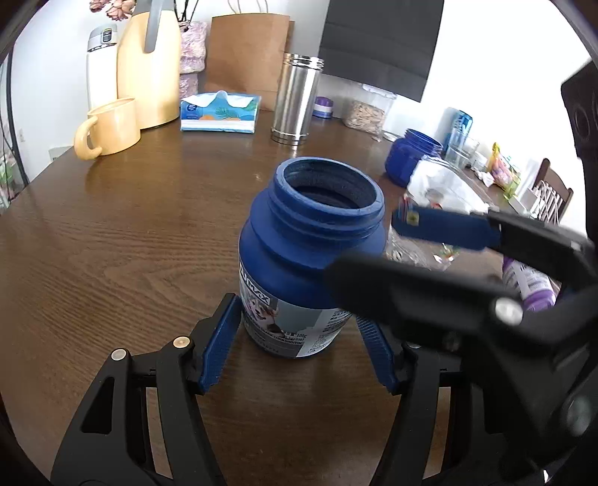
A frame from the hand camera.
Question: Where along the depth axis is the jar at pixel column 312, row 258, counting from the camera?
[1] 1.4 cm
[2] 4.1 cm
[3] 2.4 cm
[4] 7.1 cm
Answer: [4]

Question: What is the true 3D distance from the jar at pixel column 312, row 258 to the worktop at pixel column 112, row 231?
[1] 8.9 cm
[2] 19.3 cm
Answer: [2]

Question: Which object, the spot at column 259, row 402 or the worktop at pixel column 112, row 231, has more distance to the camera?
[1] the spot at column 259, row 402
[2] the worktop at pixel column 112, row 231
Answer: [2]

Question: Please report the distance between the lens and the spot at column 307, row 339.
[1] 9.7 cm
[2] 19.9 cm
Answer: [1]

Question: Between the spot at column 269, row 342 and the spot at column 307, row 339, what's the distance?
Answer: 2.3 cm

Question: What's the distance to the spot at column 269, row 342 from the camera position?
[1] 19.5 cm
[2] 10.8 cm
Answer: [2]

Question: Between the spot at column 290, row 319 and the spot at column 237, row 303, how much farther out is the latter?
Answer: 2.4 cm

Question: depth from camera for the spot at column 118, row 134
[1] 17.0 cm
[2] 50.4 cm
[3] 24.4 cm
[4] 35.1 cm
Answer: [3]

